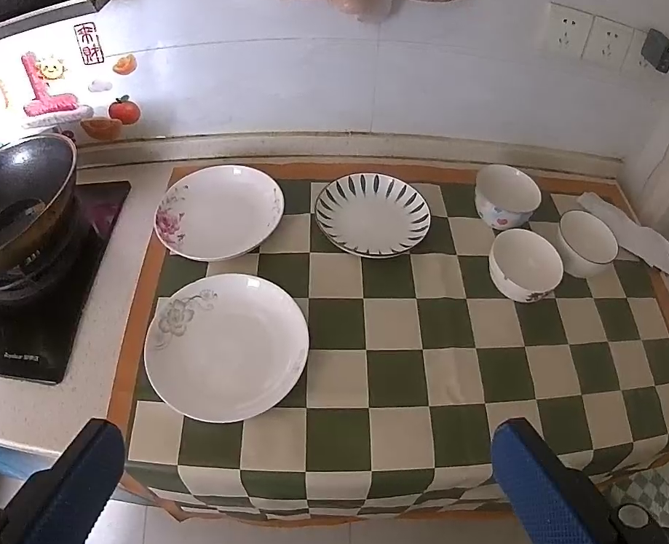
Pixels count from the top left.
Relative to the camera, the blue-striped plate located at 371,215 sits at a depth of 709mm.
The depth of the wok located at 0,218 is 619mm.
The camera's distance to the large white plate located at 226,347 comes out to 558mm.
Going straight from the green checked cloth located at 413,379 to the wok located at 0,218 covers 721mm.
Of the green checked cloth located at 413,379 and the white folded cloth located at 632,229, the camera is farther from the white folded cloth.
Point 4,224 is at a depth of 621mm.
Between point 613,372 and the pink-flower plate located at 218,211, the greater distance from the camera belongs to the pink-flower plate located at 218,211.
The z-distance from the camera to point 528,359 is 561mm.
